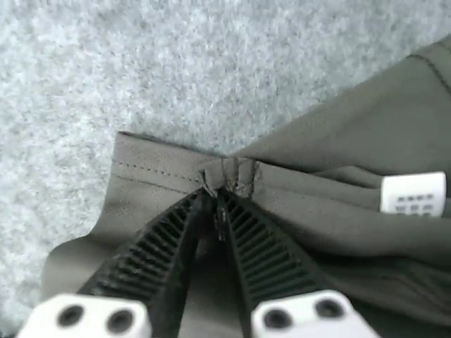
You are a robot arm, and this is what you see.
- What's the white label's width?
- 1.5 centimetres.
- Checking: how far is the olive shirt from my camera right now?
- 11.8 centimetres.
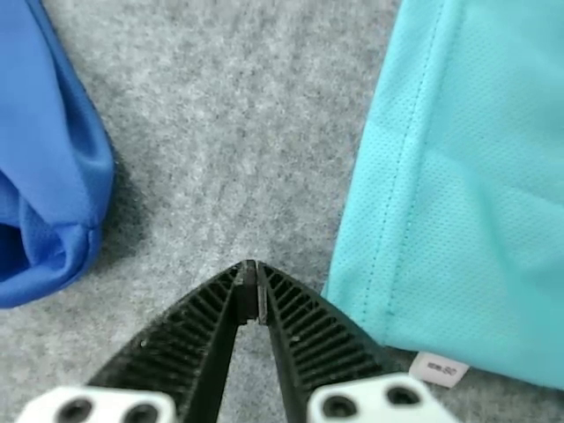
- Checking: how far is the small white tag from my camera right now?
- 12.6 centimetres.
